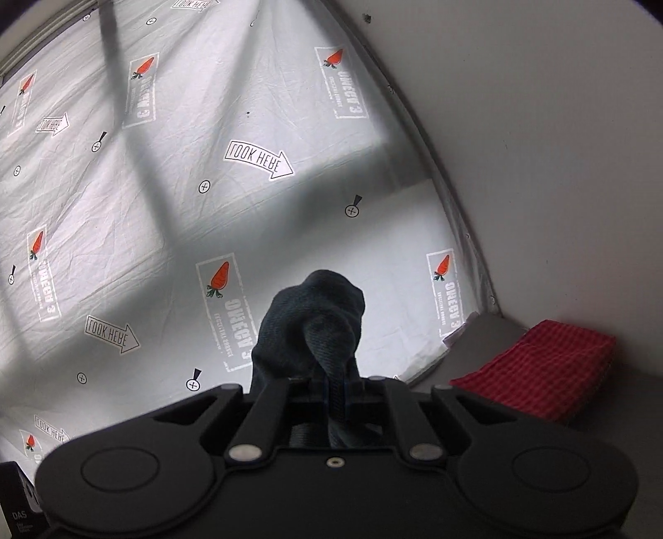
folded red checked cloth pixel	<543, 373>
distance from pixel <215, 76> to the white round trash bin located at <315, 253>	No white round trash bin in view.
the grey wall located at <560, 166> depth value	14 inches.
